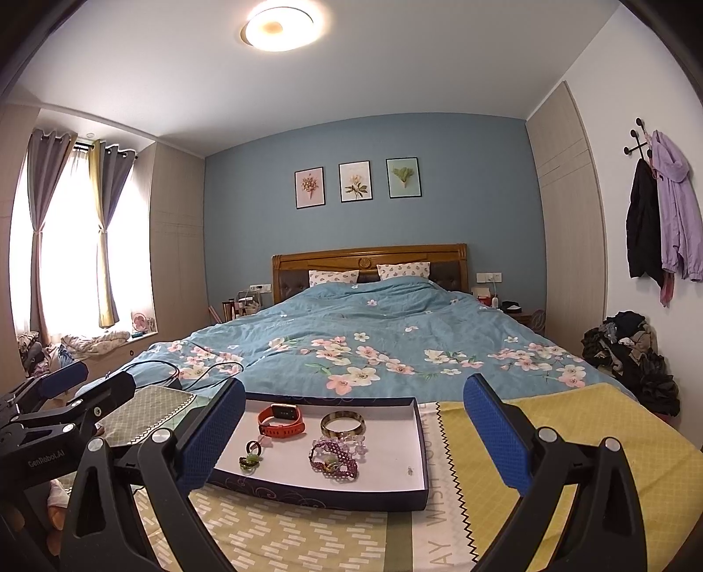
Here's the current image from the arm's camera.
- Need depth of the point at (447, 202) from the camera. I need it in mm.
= 2218
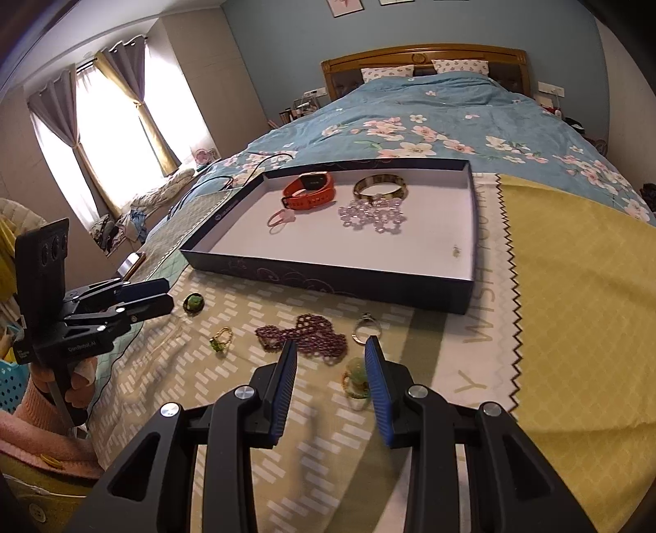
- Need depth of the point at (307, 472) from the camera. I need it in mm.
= 107
